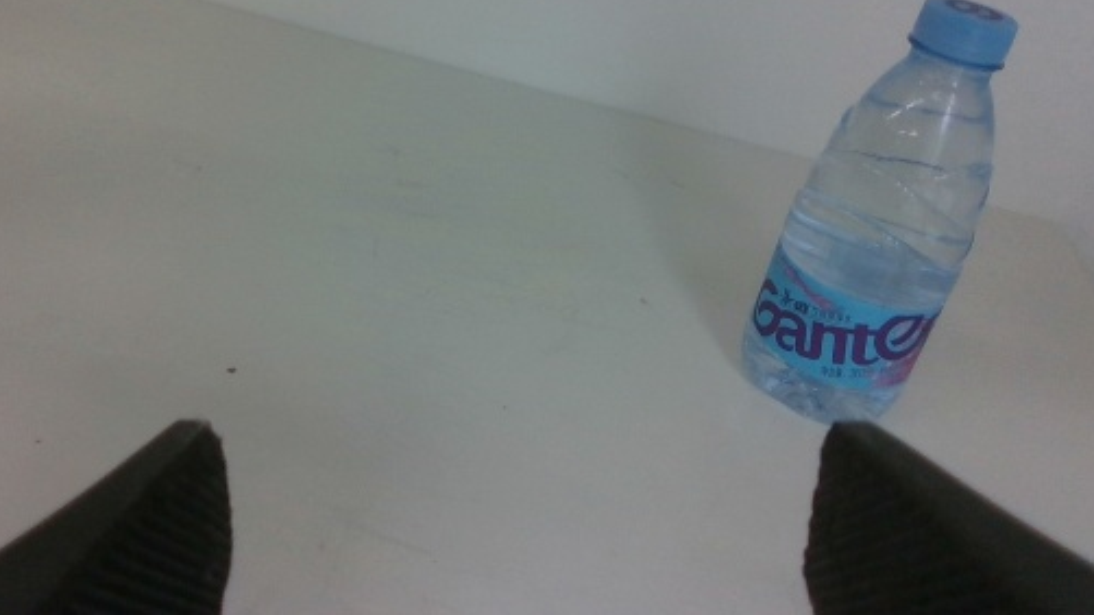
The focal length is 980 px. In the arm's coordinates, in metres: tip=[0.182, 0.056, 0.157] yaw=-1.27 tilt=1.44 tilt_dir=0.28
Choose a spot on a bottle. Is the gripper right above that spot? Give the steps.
Bottle: at (890, 201)
Going straight down, the gripper lands: below the image
Gap right in the image ≈ 0.147 m
Gap up in the image ≈ 0.222 m
Image right, in the arm's axes = (cos(yaw), sin(yaw)) = (cos(-1.27), sin(-1.27)) = (0.296, -0.955)
Image up, in the arm's axes = (-sin(yaw), cos(yaw)) = (0.955, 0.296)
Move = gap right * image right + gap up * image up = 0.147 * (0.296, -0.955) + 0.222 * (0.955, 0.296) = (0.256, -0.075) m
Target = tip + move = (0.182, 0.056) + (0.256, -0.075) = (0.438, -0.019) m
Distance to move = sqrt(0.256^2 + (-0.075)^2) = 0.267 m
Lined up (within 0.02 m)? 0.267 >= 0.02, so no
